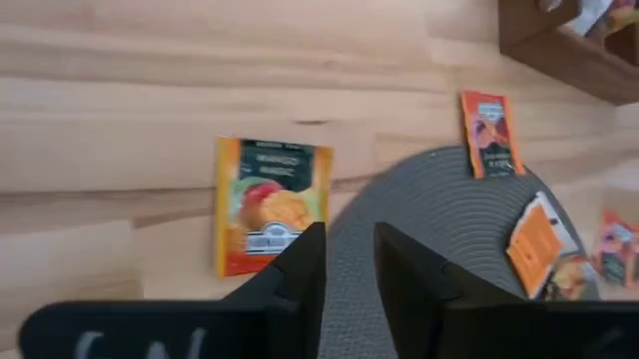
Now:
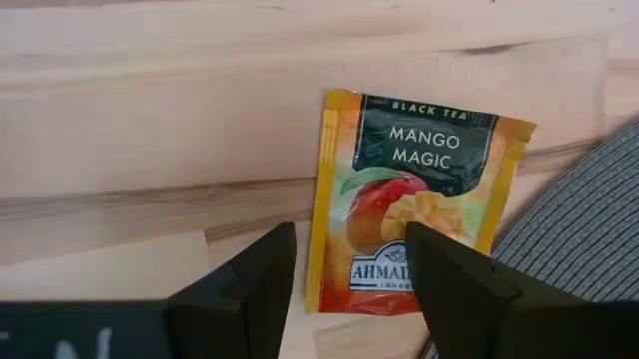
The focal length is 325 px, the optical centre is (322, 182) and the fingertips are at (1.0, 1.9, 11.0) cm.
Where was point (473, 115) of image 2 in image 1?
[303, 149]
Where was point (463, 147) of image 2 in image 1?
[299, 164]
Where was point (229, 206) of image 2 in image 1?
[149, 204]
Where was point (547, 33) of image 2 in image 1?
[341, 117]
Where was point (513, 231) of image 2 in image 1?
[340, 223]
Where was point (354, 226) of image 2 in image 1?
[243, 213]
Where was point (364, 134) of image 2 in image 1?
[241, 159]
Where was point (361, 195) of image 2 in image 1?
[245, 194]
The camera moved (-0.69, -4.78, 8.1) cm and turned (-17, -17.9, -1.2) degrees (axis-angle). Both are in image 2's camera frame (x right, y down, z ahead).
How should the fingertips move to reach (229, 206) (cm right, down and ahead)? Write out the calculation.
In image 1: (149, 204)
Lens distortion: small
With the camera's turn undone = (149, 204) rotated by (17, 17.9, 1.2) degrees = (263, 106)
Shift in y = 106 - 206 = -100 px
Pixels from centre = 106 - 182 = -76 px
Depth = (focal length × move down - pixels from centre × move ahead) / shift = (325 × (-4.78) - (-76) × 8.1) / (-100) = (-1553.5 - (-615.6)) / (-100) = -937.9 / (-100) = 9.4 cm
Right of the camera = (x - centre x) × depth / focal length = (229 - 322) × 9.4 / 325 = -2.7 cm
Down from the camera = (y - centre y) × depth / focal length = (206 - 182) × 9.4 / 325 = 0.7 cm
From the fingertips = (right, down, depth) - fingertips = (-2.7, 0.7, 9.4) - (1.0, 1.9, 11.0) = (-3.7, -1.2, -1.6) cm
Between the fingers? maybe
